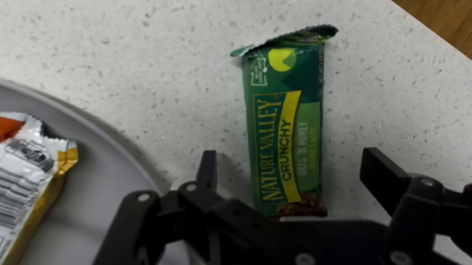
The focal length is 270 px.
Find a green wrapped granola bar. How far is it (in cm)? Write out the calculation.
Pixel: (283, 121)
Endpoints: (272, 215), (284, 34)
Apparent span = sqrt((284 - 272)**2 + (215 - 34)**2) = 181 px
Physical span ~ 10.2 cm
Depth = focal length * physical span / apparent span = 270 * 10.2 / 181 = 15.2 cm
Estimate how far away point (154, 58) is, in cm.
14.9
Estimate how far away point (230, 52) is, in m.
0.15
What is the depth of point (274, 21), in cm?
14.9
